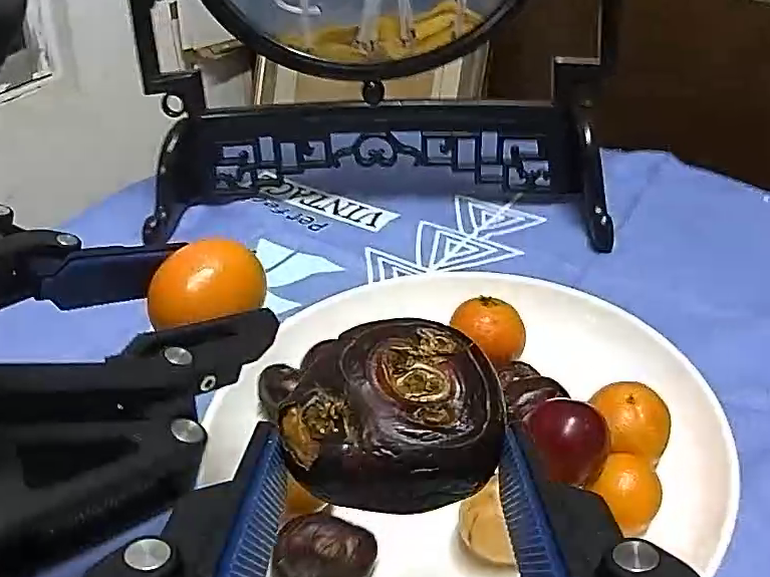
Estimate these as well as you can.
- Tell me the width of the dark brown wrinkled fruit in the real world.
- 4.4 cm
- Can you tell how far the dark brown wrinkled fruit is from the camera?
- 11.2 cm
